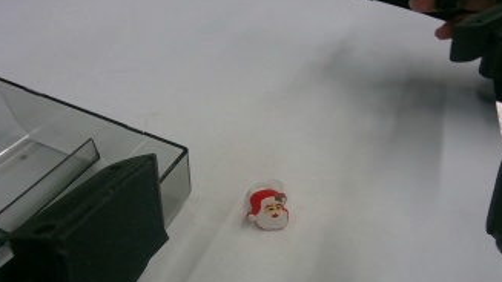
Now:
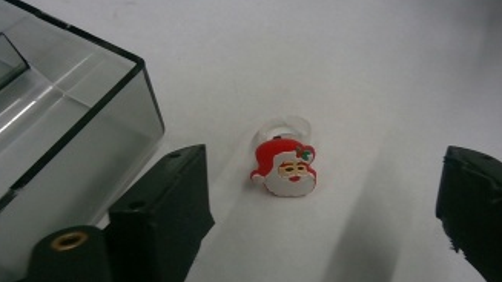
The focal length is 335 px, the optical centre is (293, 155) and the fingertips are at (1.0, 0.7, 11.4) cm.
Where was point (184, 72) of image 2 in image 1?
[196, 157]
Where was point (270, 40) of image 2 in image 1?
[252, 132]
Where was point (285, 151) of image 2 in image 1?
[267, 197]
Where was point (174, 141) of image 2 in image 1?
[193, 200]
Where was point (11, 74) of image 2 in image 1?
[85, 164]
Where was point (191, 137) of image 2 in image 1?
[204, 197]
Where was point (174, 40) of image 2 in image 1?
[187, 137]
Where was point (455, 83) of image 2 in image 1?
[377, 152]
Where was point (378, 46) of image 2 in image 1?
[324, 131]
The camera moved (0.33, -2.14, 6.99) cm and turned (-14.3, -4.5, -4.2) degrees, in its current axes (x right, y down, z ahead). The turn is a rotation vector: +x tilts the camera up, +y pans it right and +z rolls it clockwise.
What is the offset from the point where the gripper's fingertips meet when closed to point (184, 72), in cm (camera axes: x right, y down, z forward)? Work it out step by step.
Same point in image 1: (196, 157)
Lens distortion: small
Without the rotation = (196, 157) rotated by (14.3, 4.5, 4.2) degrees = (225, 66)
Disparity in x = 225 - 184 = 41 px
Pixels from centre = 225 - 293 = -68 px
Depth = (focal length * move right - pixels from centre * move ahead) / disparity = (335 * 0.33 - (-68) * 6.99) / 41 = (110.55 - (-475.32)) / 41 = 585.87 / 41 = 14.3 cm
Right of the camera = (x - centre x) * depth / focal length = (184 - 293) * 14.3 / 335 = -4.7 cm
Down from the camera = (y - centre y) * depth / focal length = (72 - 155) * 14.3 / 335 = -3.5 cm
Offset = (right, down, depth) - fingertips = (-4.7, -3.5, 14.3) - (1.0, 0.7, 11.4) = (-5.7, -4.2, 2.9) cm
Would the fingertips close on that exact spot? no
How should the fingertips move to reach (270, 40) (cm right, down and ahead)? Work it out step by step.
Same point in image 1: (252, 132)
Lens distortion: small
Without the rotation = (252, 132) rotated by (14.3, 4.5, 4.2) degrees = (282, 43)
Disparity in x = 282 - 270 = 12 px
Pixels from centre = 282 - 293 = -11 px
Depth = (focal length * move right - pixels from centre * move ahead) / disparity = (335 * 0.33 - (-11) * 6.99) / 12 = (110.55 - (-76.89)) / 12 = 187.44 / 12 = 15.6 cm
Right of the camera = (x - centre x) * depth / focal length = (270 - 293) * 15.6 / 335 = -1.1 cm
Down from the camera = (y - centre y) * depth / focal length = (40 - 155) * 15.6 / 335 = -5.4 cm
Offset = (right, down, depth) - fingertips = (-1.1, -5.4, 15.6) - (1.0, 0.7, 11.4) = (-2.1, -6.1, 4.2) cm
Would the fingertips close on that exact spot? no
